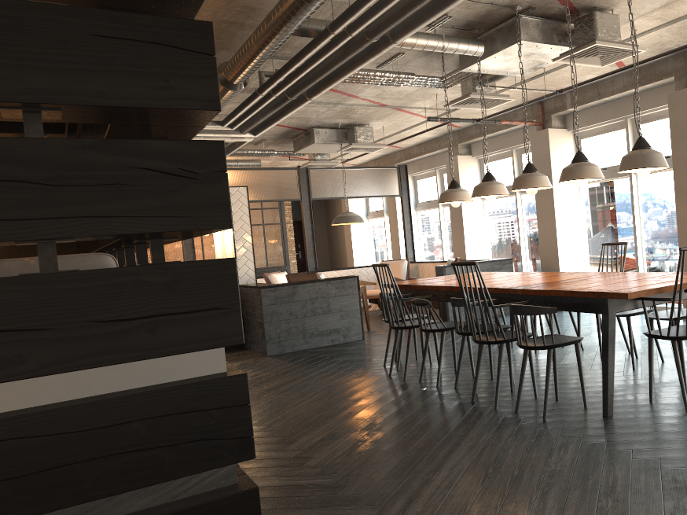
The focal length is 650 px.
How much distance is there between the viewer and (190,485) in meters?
2.39

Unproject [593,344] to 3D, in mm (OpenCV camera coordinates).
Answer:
(2436, 889, 6199)

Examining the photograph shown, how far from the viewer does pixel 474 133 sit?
441 inches

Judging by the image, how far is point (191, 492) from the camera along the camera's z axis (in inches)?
94.0

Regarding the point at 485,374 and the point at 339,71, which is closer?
the point at 485,374

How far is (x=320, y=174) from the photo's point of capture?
42.7 feet

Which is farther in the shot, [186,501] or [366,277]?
[366,277]

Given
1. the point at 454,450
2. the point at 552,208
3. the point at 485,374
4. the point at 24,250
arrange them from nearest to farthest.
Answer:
the point at 454,450 → the point at 485,374 → the point at 24,250 → the point at 552,208

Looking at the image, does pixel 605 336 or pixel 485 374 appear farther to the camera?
pixel 485 374

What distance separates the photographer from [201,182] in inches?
93.0

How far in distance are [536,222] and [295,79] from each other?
5515 mm

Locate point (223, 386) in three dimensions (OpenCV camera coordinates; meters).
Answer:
(-0.36, 0.42, 2.37)

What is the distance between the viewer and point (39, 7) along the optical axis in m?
2.23

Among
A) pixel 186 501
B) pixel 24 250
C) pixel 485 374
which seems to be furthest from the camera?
pixel 24 250

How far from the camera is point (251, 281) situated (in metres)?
9.51

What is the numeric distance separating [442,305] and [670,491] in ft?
21.8

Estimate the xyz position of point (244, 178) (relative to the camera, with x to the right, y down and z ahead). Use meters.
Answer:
(-1.61, -1.39, 12.58)

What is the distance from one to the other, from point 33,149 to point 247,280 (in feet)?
24.0

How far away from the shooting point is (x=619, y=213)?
28.0ft

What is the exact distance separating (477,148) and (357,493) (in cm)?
914

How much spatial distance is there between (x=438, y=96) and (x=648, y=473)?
6.74 m

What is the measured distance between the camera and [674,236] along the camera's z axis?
7586 mm

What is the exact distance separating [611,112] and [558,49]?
2995mm
